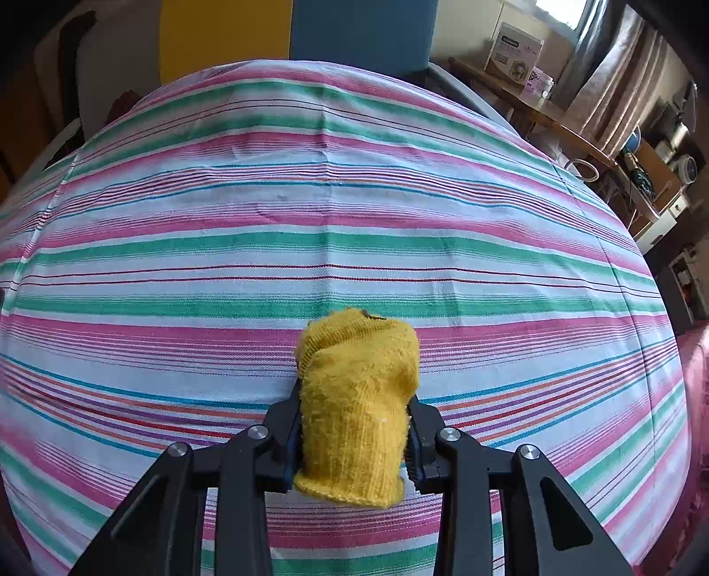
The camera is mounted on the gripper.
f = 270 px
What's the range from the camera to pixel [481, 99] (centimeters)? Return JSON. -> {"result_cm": 41.4}
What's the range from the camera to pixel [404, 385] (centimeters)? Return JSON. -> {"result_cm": 8.2}
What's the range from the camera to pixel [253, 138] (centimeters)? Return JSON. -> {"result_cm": 19.4}
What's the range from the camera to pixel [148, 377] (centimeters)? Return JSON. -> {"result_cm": 11.1}
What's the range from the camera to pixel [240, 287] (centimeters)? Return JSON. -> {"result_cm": 14.2}
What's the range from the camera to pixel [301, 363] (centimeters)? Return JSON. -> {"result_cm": 9.9}
